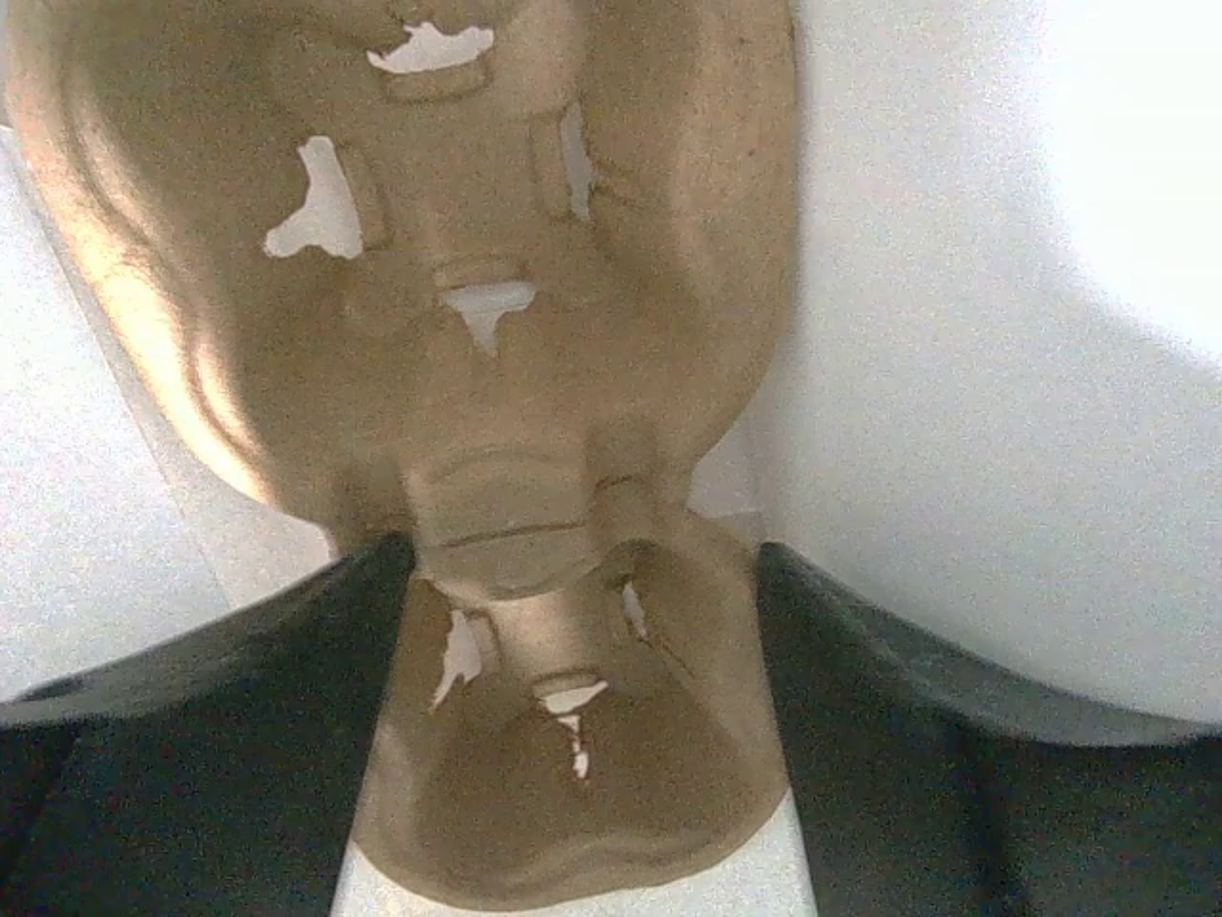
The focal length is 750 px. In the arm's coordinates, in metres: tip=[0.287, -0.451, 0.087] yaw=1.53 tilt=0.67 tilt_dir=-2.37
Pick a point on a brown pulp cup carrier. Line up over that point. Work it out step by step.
Brown pulp cup carrier: pixel (531, 457)
Where the gripper would land: (578, 552)
Offset right in the image ≈ 0.001 m
Offset up in the image ≈ 0.027 m
Image right, in the arm's axes = (cos(yaw), sin(yaw)) = (cos(1.53), sin(1.53)) = (0.041, 0.999)
Image up, in the arm's axes = (-sin(yaw), cos(yaw)) = (-0.999, 0.041)
Move = offset right × image right + offset up × image up = 0.001 × (0.041, 0.999) + 0.027 × (-0.999, 0.041) = (-0.027, 0.002) m
New position = tip + move = (0.287, -0.451) + (-0.027, 0.002) = (0.260, -0.449) m
Length of the move = √((-0.027)² + 0.002²) = 0.027 m
Lined up before the move (within 0.02 m)? 0.027 ≥ 0.02, so no
